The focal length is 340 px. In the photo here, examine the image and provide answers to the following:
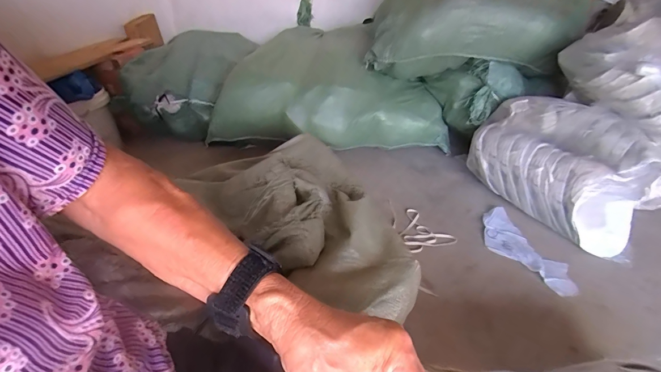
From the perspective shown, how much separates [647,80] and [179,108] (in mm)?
1505

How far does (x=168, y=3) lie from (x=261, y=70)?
110.4 centimetres

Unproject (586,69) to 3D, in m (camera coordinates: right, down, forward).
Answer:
(0.661, -0.301, 0.868)

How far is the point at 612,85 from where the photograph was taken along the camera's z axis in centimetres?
81.7

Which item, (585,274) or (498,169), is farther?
(498,169)

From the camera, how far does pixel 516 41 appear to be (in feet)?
3.608

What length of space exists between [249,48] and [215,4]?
0.811 m

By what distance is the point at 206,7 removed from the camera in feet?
7.159

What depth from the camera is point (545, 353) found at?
68.1cm

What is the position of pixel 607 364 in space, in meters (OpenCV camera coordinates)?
(0.436, 0.281, 0.529)

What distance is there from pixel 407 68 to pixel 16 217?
1.375 m

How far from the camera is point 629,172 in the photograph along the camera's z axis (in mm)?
754

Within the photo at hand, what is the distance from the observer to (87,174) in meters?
0.233

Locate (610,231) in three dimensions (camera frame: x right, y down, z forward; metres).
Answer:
(0.691, 0.111, 0.828)

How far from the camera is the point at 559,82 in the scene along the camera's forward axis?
1.113 meters

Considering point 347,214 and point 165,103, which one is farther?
point 165,103

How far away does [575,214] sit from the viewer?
824 millimetres

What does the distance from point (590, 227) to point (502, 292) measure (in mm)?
286

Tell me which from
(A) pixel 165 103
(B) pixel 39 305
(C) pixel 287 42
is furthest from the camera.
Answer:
(C) pixel 287 42

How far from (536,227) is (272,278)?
37.32 inches

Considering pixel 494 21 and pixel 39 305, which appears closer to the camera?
pixel 39 305

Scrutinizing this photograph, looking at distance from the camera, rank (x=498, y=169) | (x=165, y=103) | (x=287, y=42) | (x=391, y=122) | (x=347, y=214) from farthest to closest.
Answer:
(x=287, y=42) → (x=165, y=103) → (x=391, y=122) → (x=498, y=169) → (x=347, y=214)

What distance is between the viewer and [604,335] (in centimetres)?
67.8
